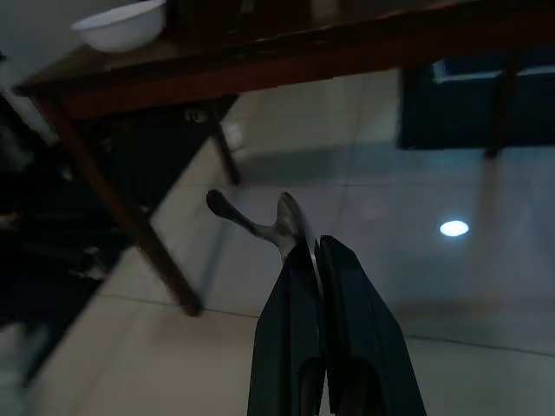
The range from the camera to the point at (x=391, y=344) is 7 cm.
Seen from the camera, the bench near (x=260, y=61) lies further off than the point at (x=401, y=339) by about 36 cm.
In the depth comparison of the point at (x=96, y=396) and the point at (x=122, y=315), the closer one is the point at (x=96, y=396).
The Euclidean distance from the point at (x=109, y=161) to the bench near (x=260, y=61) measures 38 cm.
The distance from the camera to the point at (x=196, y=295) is 91 cm.
